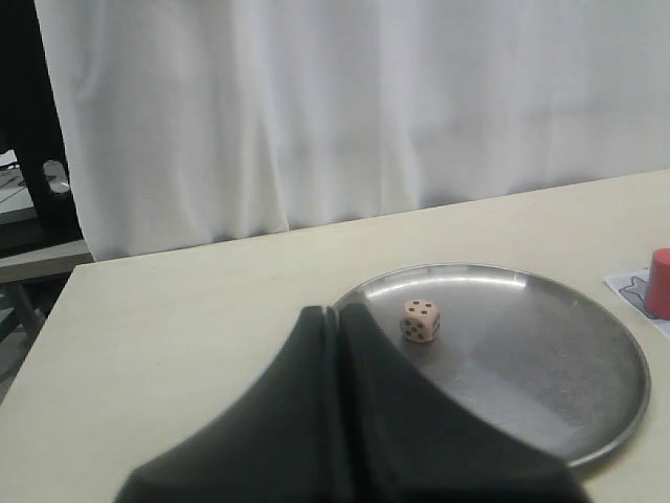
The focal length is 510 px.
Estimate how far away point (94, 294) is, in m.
0.586
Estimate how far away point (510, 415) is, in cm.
36.3
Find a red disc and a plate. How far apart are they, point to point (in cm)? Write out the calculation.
Red disc: at (656, 299), depth ≈ 45.8 cm
Plate: at (534, 356), depth ≈ 41.6 cm
Difference across the image ≈ 13.0 cm
Depth difference = 45.8 - 41.6 = 4.2 cm
Straight-line distance = sqrt(difference across the image^2 + depth difference^2) = sqrt(13.0^2 + 4.2^2) = 13.7 cm
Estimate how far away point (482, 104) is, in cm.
68.0
